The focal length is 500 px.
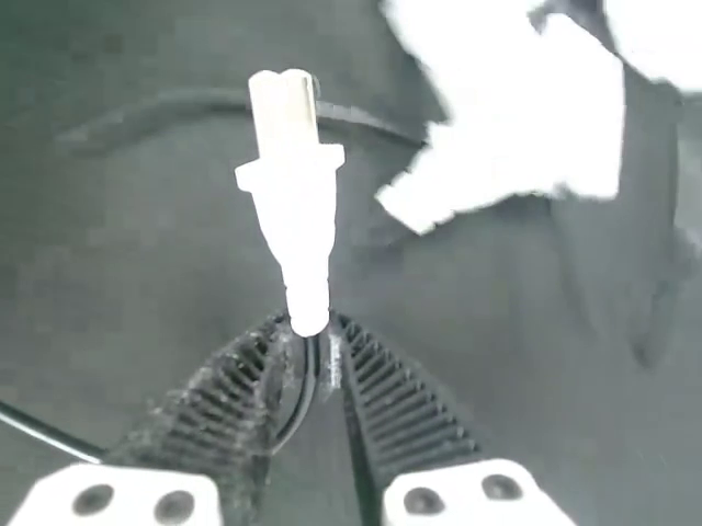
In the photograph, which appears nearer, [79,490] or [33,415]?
[79,490]

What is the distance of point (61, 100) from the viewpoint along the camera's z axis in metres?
0.165

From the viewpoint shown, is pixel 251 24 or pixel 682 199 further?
pixel 682 199

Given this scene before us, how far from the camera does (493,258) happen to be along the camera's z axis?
8.34 inches

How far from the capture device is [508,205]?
21.0 cm

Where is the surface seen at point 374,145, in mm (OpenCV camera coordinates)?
(12, -43, 192)

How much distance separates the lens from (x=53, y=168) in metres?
0.167

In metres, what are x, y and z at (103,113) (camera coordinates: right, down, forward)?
(-0.081, -0.048, 0.169)

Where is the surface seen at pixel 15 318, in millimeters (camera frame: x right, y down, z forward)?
(-113, 21, 172)

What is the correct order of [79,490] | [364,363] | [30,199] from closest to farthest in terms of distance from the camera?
[79,490] < [364,363] < [30,199]

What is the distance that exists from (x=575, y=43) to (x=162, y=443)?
20.1 centimetres

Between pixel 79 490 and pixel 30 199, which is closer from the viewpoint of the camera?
pixel 79 490

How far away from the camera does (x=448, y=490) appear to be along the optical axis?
0.075m

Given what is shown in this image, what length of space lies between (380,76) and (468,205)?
0.206 ft

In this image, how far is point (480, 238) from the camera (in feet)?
0.686

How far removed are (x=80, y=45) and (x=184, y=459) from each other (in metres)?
0.144

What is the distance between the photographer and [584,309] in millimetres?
227

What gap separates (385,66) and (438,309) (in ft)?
0.326

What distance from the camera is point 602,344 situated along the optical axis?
232 millimetres

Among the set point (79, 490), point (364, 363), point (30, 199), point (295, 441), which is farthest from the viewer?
point (295, 441)

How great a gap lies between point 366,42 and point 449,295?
0.105m

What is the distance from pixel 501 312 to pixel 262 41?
14.6 centimetres

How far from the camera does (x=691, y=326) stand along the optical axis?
0.800 ft
